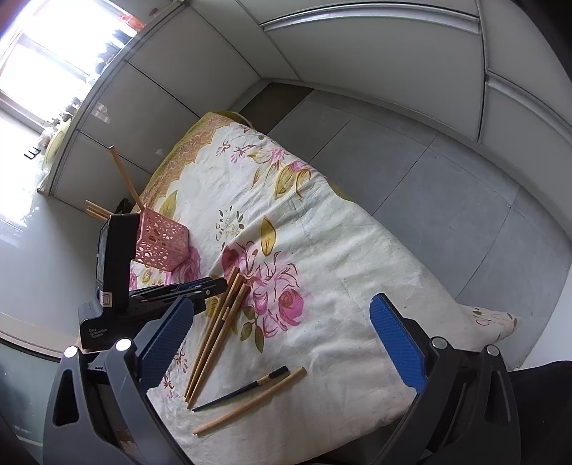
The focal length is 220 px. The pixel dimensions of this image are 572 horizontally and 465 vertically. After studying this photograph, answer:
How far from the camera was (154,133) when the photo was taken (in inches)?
35.93

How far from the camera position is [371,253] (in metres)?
0.199

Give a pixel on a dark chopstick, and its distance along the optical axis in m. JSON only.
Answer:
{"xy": [244, 388], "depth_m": 0.217}

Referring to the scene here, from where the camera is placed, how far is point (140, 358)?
61 millimetres

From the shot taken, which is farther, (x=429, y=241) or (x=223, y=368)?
(x=429, y=241)

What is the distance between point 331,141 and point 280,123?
0.310 m

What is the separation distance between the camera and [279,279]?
25.0 centimetres

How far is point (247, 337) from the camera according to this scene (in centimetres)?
24.5

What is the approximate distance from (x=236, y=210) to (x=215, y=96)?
999 mm

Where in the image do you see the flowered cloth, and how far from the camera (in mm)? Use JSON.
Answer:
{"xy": [358, 250], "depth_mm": 208}

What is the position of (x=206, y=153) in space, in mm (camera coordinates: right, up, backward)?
(-178, 194, -467)

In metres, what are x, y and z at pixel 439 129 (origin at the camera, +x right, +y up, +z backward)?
(0.449, 0.306, -0.457)

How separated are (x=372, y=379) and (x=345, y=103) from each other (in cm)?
88.3

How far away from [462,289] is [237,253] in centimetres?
48.0

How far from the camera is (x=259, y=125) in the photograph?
3.177 ft

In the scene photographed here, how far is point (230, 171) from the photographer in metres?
0.386

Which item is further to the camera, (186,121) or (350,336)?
(186,121)

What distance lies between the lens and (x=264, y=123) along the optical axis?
37.45 inches

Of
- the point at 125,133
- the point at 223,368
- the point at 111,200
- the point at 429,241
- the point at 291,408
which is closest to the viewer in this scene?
the point at 291,408
